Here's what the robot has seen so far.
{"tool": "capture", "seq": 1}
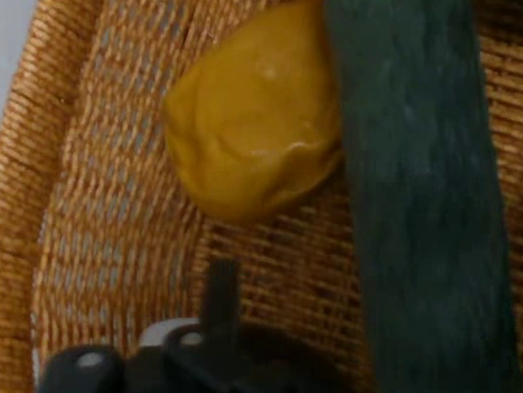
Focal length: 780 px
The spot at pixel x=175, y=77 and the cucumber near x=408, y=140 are 12 cm apart.
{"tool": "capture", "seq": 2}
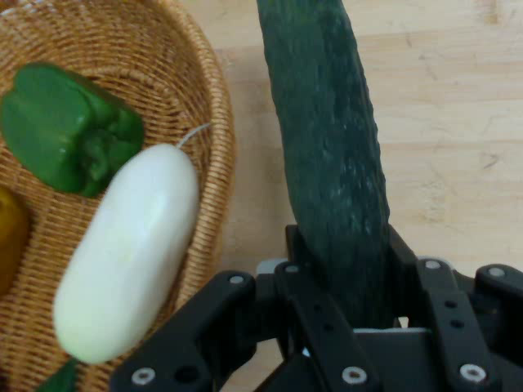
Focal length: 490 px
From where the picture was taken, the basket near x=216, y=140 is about 27 cm away.
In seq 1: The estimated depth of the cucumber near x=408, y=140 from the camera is 19 cm.
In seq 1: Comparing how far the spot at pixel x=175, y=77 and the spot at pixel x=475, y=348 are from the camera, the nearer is the spot at pixel x=475, y=348.
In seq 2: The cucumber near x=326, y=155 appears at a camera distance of 16 cm.
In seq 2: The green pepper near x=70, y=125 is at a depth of 29 cm.
